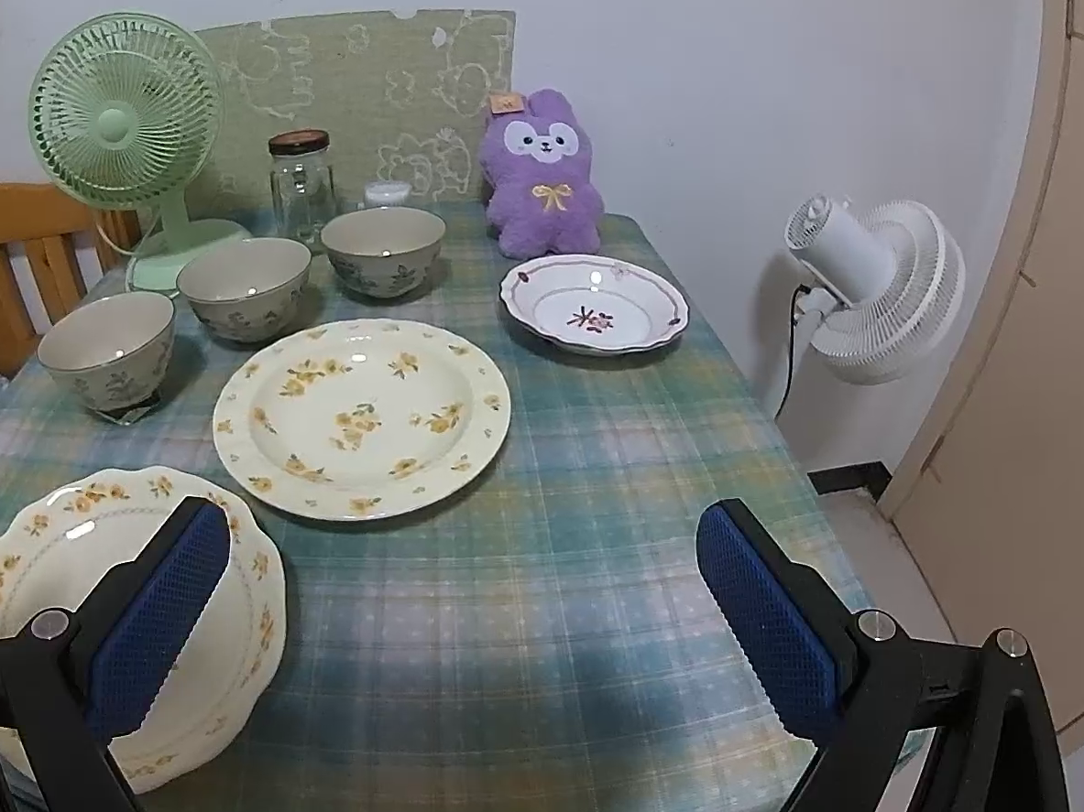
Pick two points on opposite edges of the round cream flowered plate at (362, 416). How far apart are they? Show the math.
Actual size ~ 20.4 cm
Opposite edges: (213, 420), (509, 420)
Apparent size = 509 - 213 = 296 px
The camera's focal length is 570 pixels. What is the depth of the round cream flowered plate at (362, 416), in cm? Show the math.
Distance = focal length * actual size / apparent size = 570 * 20.4 / 296 = 39.3 cm
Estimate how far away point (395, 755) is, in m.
0.21
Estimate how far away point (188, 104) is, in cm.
47.4
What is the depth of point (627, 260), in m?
0.65
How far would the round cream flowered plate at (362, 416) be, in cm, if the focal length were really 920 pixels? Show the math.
Distance = focal length * actual size / apparent size = 920 * 20.4 / 296 = 63.4 cm
